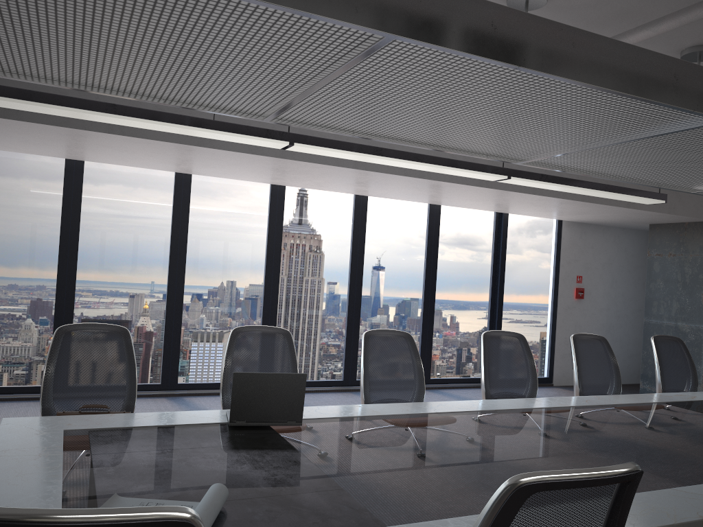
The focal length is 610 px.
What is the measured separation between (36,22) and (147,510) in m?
1.75

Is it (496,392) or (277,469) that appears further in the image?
(496,392)

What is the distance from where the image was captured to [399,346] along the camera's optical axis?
4225 mm

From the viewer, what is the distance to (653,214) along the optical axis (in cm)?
782

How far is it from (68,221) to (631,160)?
219 inches

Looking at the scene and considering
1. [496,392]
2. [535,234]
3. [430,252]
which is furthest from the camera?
[535,234]

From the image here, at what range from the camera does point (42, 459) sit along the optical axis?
236 cm

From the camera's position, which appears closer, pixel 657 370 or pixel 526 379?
pixel 526 379

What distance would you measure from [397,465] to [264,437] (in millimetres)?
676

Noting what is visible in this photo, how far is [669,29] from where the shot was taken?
3621mm

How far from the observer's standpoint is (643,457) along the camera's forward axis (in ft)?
9.69

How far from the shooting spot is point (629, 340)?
33.0ft

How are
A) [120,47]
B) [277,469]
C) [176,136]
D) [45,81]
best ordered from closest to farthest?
[120,47] < [277,469] < [45,81] < [176,136]

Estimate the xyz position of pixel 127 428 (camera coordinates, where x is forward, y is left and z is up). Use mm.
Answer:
(2877, 1059, -780)

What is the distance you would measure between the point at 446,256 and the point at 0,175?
555 cm

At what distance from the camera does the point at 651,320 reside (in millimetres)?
8850

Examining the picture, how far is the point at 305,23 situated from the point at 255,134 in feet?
8.23

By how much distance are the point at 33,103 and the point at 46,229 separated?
10.1ft

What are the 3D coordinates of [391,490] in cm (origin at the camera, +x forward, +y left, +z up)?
(228, -15, -85)

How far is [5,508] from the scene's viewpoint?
93 centimetres

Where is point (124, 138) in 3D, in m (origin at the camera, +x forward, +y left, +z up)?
(5.08, 1.89, 1.04)

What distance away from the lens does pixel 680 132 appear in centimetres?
288

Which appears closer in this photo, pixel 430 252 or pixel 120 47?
pixel 120 47
